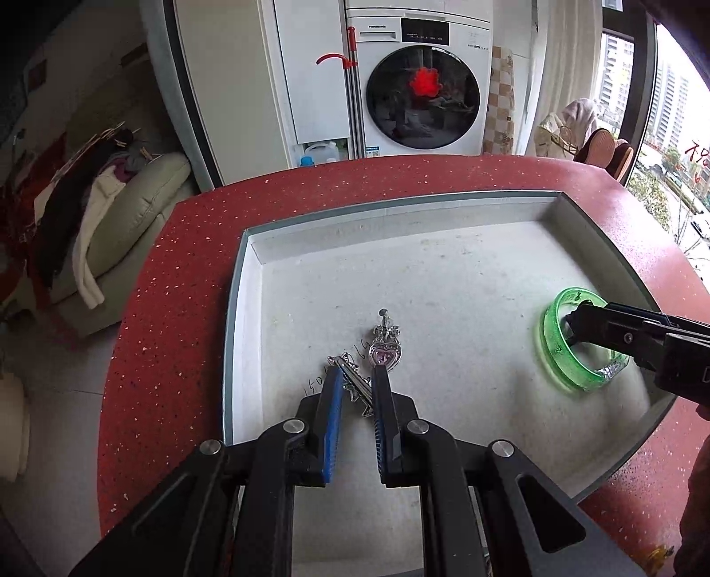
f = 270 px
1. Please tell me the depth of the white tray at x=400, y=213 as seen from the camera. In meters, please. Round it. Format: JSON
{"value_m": 0.19}
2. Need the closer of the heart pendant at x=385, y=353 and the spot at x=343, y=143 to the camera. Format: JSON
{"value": "heart pendant at x=385, y=353"}
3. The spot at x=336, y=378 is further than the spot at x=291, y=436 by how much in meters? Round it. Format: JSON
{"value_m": 0.03}
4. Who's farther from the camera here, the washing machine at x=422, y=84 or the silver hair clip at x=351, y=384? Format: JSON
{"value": "washing machine"}
